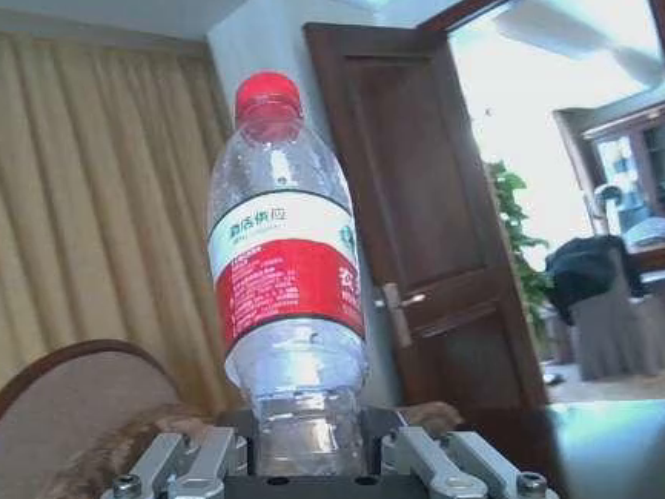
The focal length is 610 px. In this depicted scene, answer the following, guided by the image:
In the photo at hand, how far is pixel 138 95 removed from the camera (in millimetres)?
2809

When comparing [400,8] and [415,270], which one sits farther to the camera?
[400,8]

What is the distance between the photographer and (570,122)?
333.0 cm

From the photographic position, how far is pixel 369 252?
7.306 ft

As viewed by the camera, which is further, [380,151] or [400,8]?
[400,8]

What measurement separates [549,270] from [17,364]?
9.525 ft

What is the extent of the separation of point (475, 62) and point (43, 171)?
1931 millimetres

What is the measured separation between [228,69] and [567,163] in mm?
1987

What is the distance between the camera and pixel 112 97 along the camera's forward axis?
270.3cm

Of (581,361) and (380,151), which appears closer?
(380,151)

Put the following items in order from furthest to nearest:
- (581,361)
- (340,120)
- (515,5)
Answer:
(581,361) → (515,5) → (340,120)

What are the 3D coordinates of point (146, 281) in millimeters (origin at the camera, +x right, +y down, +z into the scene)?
(-811, 141, 2577)

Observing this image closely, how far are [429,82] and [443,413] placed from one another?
168.0 centimetres

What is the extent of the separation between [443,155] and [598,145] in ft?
4.253

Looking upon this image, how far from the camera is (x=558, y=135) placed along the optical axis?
340.1cm

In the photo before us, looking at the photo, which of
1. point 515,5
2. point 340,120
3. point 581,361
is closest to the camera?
point 340,120

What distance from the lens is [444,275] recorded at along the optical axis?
8.119 feet

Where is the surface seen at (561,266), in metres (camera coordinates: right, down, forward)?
(1.336, 0.105, 3.676)

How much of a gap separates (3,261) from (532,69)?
7.825ft

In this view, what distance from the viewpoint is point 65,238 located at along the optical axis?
2.345 meters

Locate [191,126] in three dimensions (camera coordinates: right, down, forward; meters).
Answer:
(-0.706, -0.612, 3.002)

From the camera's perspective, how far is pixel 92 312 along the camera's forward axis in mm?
2350

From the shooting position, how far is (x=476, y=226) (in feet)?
8.818
